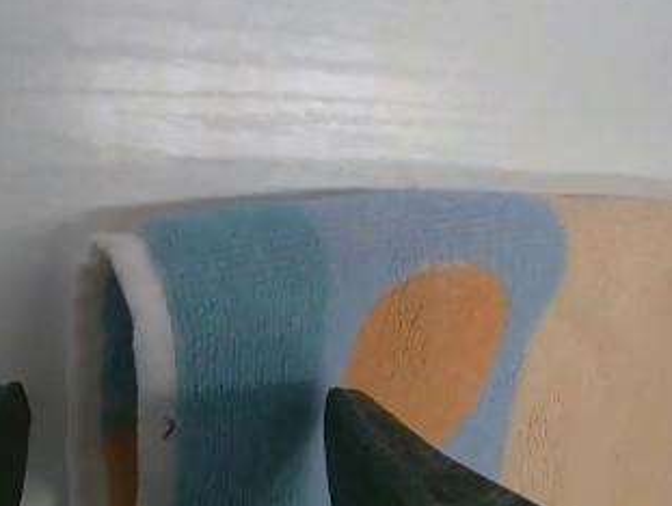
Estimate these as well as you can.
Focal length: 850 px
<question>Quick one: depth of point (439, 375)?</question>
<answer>about 7.0 inches</answer>
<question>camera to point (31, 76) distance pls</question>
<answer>about 5.3 inches</answer>
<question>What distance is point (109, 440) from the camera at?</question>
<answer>about 5.9 inches</answer>
